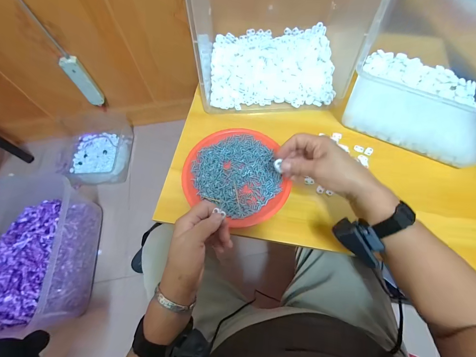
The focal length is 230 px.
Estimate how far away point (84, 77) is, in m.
0.817
